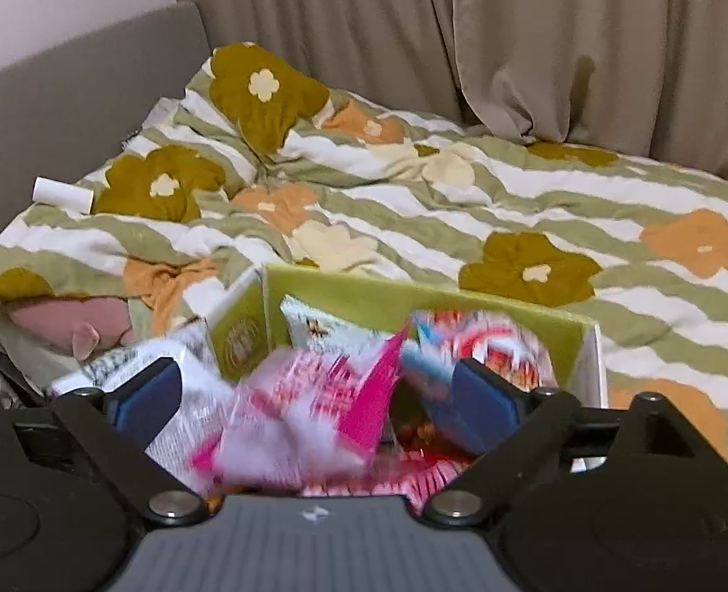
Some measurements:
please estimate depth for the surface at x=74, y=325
Around 68.1 cm
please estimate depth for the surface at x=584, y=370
Around 27.5 cm
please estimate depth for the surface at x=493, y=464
Around 7.2 cm
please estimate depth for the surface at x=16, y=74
Around 79.3 cm
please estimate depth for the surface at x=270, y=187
Around 103.4 cm
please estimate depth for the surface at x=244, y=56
Around 101.3 cm
